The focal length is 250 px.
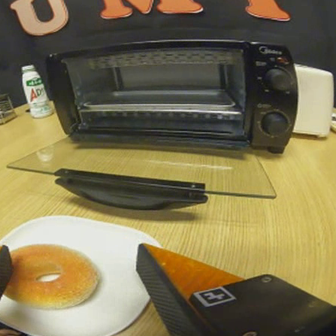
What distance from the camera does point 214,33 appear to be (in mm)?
733

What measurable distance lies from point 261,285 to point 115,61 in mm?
341

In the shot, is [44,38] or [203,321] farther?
[44,38]

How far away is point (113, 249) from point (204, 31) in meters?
0.842

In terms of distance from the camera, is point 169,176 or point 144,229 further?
point 169,176

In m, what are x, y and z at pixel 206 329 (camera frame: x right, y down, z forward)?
(0.020, 0.059, 0.065)

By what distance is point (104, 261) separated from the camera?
0.175 m

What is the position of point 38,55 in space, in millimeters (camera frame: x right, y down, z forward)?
(-535, -601, 892)

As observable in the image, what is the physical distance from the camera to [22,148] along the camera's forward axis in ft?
1.374

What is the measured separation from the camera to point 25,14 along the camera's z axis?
2.455ft

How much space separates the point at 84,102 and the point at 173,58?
171 mm

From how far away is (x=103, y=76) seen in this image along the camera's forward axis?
43.1cm

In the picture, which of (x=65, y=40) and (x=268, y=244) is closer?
(x=268, y=244)

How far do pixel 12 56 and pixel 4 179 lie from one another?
1002 millimetres

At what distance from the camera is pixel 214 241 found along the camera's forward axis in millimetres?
205

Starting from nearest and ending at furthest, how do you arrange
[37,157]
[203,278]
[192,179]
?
1. [203,278]
2. [192,179]
3. [37,157]

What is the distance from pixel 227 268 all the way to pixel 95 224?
12.4 cm

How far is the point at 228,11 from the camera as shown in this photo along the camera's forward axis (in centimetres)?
66.6

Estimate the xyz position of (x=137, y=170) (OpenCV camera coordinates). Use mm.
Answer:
(-38, 3, 315)

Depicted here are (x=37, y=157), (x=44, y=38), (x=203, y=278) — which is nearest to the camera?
(x=203, y=278)

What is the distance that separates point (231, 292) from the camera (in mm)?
86

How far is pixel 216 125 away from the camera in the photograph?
0.330 meters

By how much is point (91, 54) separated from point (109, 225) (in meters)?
0.259
